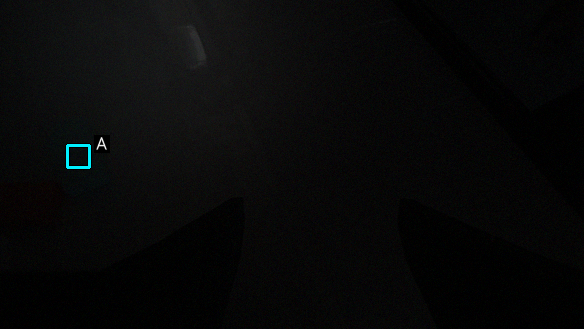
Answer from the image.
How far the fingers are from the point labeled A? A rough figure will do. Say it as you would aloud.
Twenty-one centimetres
